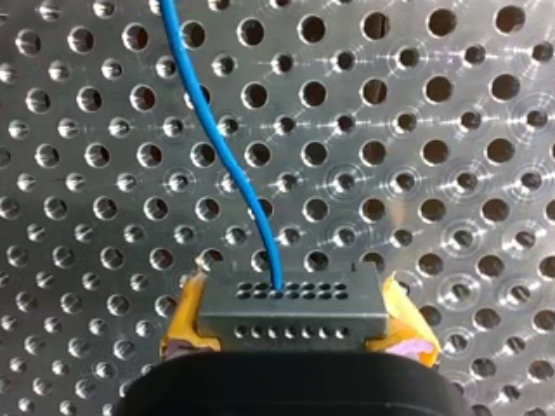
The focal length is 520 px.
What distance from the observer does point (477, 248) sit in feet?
0.59

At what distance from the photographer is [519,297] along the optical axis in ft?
0.60

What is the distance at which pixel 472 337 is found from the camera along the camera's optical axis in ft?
0.62

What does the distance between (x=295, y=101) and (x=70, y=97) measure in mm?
82

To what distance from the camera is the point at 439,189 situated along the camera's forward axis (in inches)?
6.96

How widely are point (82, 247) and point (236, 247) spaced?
0.06m

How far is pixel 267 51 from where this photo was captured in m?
0.17

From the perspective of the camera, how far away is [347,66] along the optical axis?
17.3 centimetres

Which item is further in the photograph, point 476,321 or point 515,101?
point 476,321

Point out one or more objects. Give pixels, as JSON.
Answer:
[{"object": "blue cable", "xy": [224, 149]}, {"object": "grey connector", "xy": [292, 304]}]

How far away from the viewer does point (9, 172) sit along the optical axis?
0.663 feet

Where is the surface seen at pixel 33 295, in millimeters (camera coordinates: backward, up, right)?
(-215, -36, -100)

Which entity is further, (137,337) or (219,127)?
(137,337)

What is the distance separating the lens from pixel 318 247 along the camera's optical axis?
189mm

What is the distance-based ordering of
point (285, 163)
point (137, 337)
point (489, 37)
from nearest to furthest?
point (489, 37) → point (285, 163) → point (137, 337)

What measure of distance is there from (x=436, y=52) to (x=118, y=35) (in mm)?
106

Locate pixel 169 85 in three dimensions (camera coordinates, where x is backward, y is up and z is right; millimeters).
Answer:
(-183, 42, -38)

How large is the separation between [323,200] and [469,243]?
0.05 m
